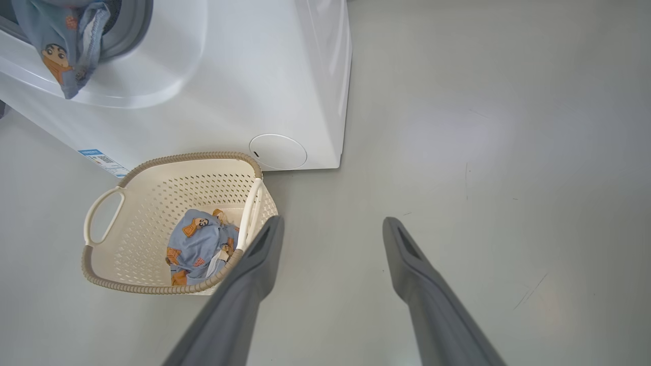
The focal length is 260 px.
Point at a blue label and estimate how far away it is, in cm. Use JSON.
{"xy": [99, 158], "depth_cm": 55.2}
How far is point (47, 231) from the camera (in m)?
0.613
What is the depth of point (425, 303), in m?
0.069
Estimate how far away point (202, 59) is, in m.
0.309
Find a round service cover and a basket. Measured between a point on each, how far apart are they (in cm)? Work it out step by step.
Round service cover: at (277, 152), depth ≈ 46.2 cm
Basket: at (143, 203), depth ≈ 46.2 cm
Difference across the image ≈ 26.2 cm
Depth difference = 46.2 − 46.2 = 0.0 cm
Distance = √(difference across the image² + depth difference²) = √(26.2² + 0.0²) = 26.2 cm
